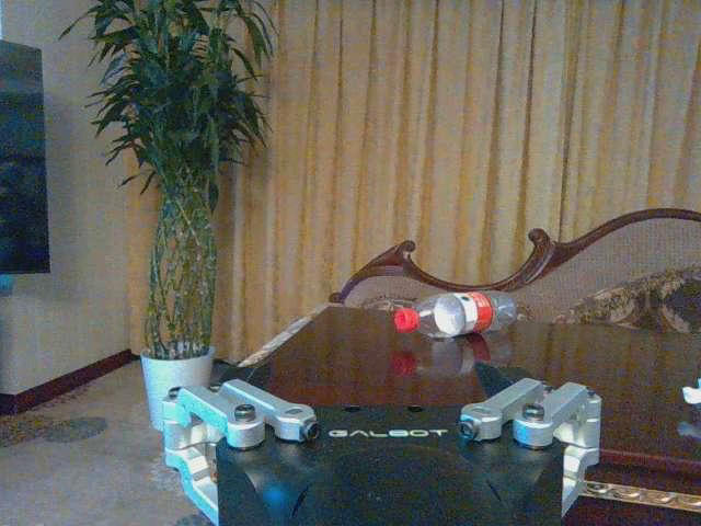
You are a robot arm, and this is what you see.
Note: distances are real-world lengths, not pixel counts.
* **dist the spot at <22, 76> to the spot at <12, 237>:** 0.67 m
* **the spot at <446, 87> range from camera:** 2.35 m
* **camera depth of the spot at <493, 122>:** 2.33 m
